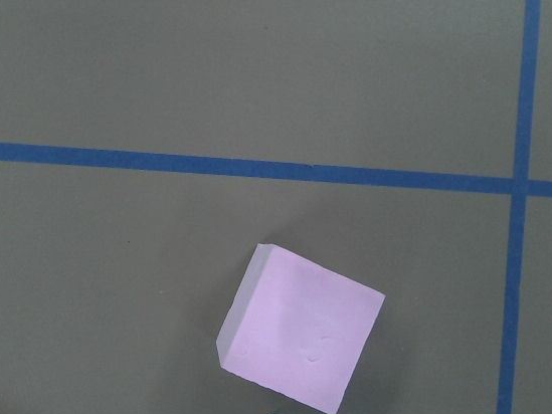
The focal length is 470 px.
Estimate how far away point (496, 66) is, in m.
0.285
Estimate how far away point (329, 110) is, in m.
0.277
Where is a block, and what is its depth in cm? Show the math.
Location: (299, 321)
Edge pixels: (271, 388), (323, 267)
Size in pixels = sqrt((323 - 271)^2 + (388 - 267)^2) = 132 px
True size ≈ 6.2 cm
Depth = focal length * true size / size in pixels = 470 * 6.2 / 132 = 22.1 cm
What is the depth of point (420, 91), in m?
0.281
